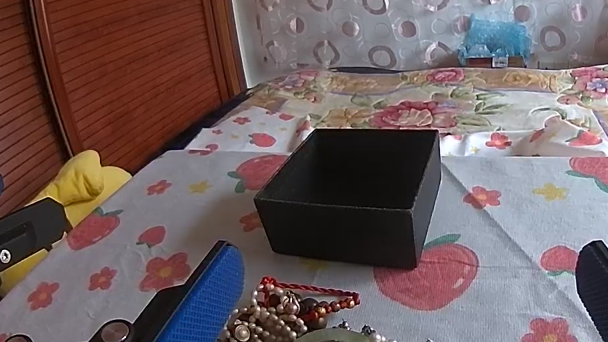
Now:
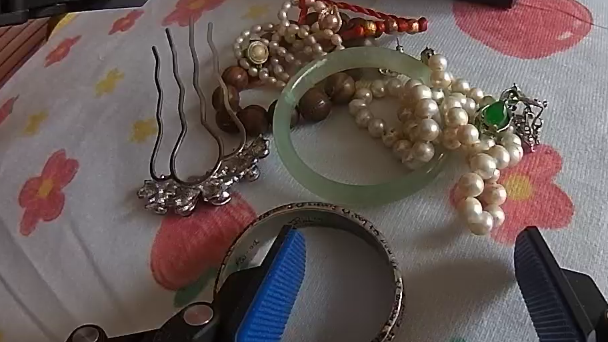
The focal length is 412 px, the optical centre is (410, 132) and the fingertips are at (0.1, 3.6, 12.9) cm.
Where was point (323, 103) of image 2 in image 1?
out of view
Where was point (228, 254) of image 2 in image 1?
out of view
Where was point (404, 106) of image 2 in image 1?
out of view
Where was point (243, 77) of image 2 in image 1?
out of view
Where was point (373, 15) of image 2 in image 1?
[317, 291]
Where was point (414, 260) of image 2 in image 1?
out of view
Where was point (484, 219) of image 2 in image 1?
out of view
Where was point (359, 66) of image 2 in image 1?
[320, 341]
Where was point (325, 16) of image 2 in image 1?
[286, 302]
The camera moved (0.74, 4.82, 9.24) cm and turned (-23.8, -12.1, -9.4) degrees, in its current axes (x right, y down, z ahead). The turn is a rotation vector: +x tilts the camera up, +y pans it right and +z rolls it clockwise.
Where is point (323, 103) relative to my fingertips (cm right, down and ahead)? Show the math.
In image 1: out of view, so can't triangulate
Depth by eye ≈ 17.1 cm
Right of the camera = (x - centre x) · depth / focal length = (323 - 410) · 17.1 / 412 = -3.6 cm
Down from the camera = (y - centre y) · depth / focal length = (103 - 132) · 17.1 / 412 = -1.2 cm
Offset = (right, down, depth) - fingertips = (-3.6, -1.2, 17.1) - (0.1, 3.6, 12.9) = (-3.7, -4.8, 4.2) cm
If I closed now, would that point be between the fingertips? no
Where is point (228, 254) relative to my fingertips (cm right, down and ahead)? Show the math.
In image 1: out of view, so can't triangulate
Depth by eye ≈ 12.1 cm
Right of the camera ≈ -5.9 cm
Down from the camera ≈ 4.0 cm
Offset = (right, down, depth) - fingertips = (-5.9, 4.0, 12.1) - (0.1, 3.6, 12.9) = (-6.0, 0.4, -0.8) cm
If I closed now, would that point be between the fingertips? no
